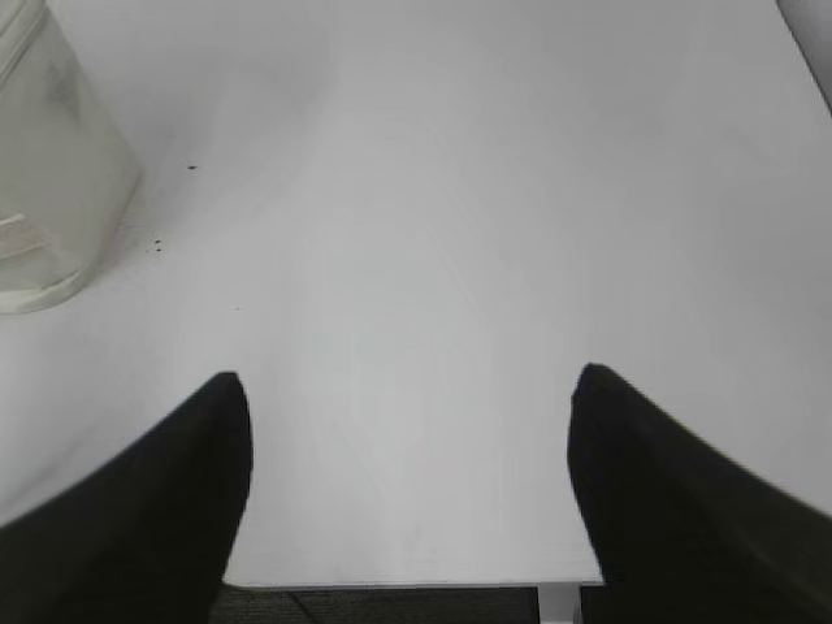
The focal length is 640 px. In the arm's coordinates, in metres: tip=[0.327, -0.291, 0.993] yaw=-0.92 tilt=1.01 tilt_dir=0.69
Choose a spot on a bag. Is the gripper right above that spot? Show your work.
Bag: pixel (47, 170)
Spot straight below the gripper: (436, 596)
Offset right in the picture ≈ -0.198 m
Offset up in the picture ≈ 0.197 m
Picture right, in the arm's axes = (cos(yaw), sin(yaw)) = (cos(-0.92), sin(-0.92)) = (0.606, -0.796)
Picture up, in the arm's axes = (-sin(yaw), cos(yaw)) = (0.796, 0.606)
Move = offset right · picture right + offset up · picture up = -0.198 · (0.606, -0.796) + 0.197 · (0.796, 0.606) = (0.037, 0.277) m
Goal = tip + move = (0.327, -0.291) + (0.037, 0.277) = (0.364, -0.014) m
Length of the move = √(0.037² + 0.277²) = 0.279 m
Lined up (within 0.02 m)? 0.279 ≥ 0.02, so no
